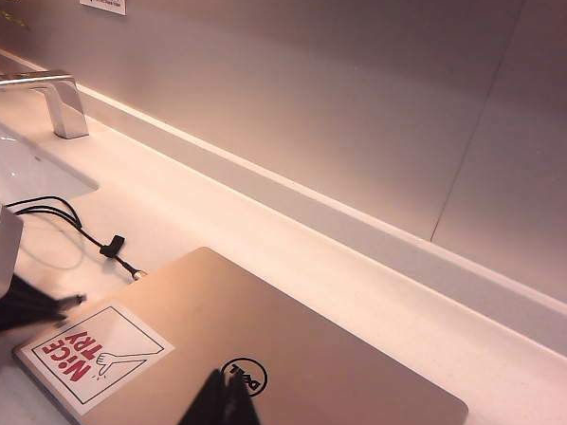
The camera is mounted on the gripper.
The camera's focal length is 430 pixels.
Is the red-white sticker at (91, 356) sitting left or right of the fingertips?
Answer: Left.
Ignoring left-right and up-down, how far ahead of the fingers along the gripper's axis is the red-white sticker at (91, 356)? Give it in meters.
Answer: 0.185 m.
